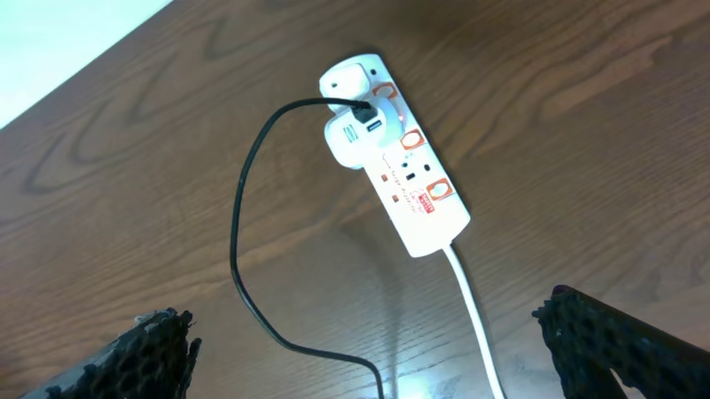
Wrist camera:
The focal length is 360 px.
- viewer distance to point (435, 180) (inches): 13.2
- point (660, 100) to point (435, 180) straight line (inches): 8.0
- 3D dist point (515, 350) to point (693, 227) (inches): 7.1
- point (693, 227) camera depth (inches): 11.8
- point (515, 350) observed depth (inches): 13.0
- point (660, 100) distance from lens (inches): 12.2
